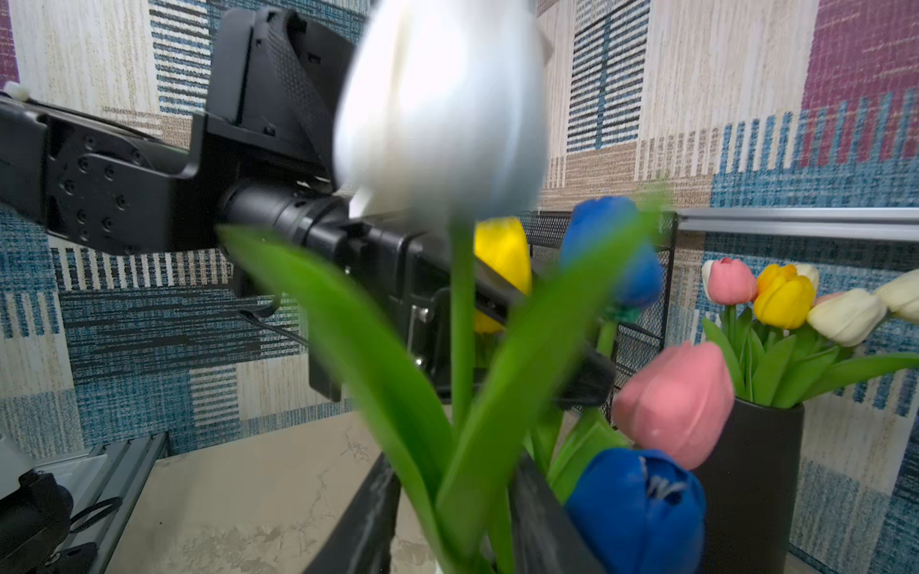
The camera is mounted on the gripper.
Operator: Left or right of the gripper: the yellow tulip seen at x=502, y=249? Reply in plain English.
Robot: Right for the yellow tulip seen at x=502, y=249.
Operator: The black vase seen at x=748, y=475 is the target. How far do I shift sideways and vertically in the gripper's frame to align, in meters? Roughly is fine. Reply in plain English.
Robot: Aligning the claw with the black vase seen at x=748, y=475 in the gripper's own frame takes 0.28 metres right and 0.20 metres down.
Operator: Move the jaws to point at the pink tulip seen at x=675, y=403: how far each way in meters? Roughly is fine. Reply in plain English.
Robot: Needs 0.07 metres right and 0.01 metres up to point at the pink tulip seen at x=675, y=403.
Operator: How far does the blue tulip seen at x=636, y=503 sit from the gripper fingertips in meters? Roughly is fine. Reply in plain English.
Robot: 0.05 metres in a straight line.
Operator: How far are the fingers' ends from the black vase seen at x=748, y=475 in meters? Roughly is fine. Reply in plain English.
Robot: approx 0.37 metres
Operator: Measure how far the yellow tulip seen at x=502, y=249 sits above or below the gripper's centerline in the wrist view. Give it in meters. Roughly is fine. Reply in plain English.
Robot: The yellow tulip seen at x=502, y=249 is 0.04 metres up.
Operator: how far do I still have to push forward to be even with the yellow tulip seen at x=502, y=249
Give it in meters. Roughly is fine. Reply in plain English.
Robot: I'd say 0.05 metres.
